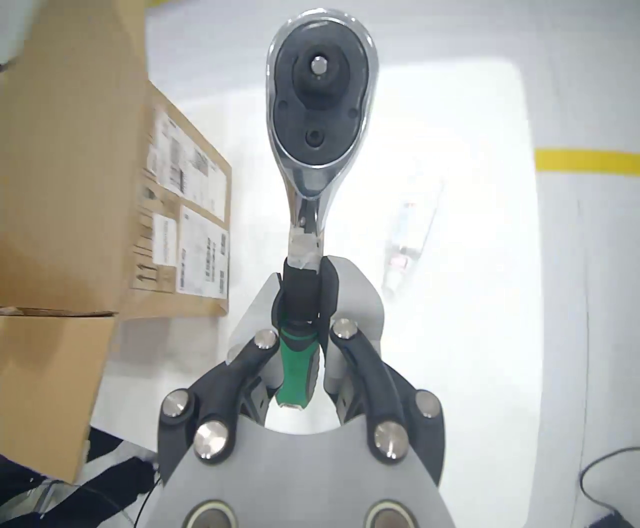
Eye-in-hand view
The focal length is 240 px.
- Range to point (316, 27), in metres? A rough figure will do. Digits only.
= 0.07
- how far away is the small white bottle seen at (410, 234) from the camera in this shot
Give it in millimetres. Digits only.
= 266
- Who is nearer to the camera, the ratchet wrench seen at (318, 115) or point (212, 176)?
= ratchet wrench seen at (318, 115)
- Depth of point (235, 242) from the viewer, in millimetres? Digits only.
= 364
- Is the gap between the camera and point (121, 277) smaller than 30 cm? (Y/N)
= Y
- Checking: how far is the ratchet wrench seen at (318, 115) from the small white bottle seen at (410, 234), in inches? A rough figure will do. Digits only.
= 9
